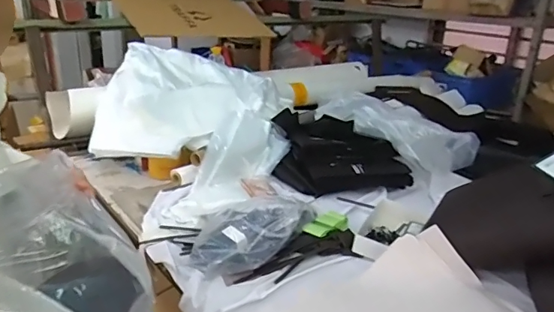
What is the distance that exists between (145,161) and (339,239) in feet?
2.258

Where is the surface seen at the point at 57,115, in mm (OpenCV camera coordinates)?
(-789, -144, 1647)

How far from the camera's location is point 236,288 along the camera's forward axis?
0.874 meters

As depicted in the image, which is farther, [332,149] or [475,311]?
[332,149]

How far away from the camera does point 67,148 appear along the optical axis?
156.0 cm

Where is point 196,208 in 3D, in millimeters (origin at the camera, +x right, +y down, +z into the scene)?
(-205, 133, 1165)

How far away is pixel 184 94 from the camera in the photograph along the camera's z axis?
5.103 feet

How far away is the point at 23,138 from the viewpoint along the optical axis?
7.328 ft

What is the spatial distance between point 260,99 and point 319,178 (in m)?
0.386

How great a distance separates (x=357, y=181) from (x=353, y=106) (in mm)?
297

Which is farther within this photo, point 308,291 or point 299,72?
point 299,72

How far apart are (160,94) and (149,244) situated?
0.654m

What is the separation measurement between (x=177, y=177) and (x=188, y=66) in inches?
22.02

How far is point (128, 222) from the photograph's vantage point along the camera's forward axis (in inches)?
44.19

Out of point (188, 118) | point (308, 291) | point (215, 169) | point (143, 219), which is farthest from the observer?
point (188, 118)

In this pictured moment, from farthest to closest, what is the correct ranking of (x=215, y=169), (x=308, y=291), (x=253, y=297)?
(x=215, y=169), (x=308, y=291), (x=253, y=297)

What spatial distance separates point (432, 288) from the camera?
0.915m

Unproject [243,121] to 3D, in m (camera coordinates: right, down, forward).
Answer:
(-0.107, -0.112, 1.465)

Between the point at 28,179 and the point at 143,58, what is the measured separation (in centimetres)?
103.3

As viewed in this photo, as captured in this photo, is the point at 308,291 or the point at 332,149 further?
the point at 332,149

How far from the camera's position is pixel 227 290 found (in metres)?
0.872

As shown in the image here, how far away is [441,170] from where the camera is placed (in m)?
1.453

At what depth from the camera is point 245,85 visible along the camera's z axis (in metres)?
1.840
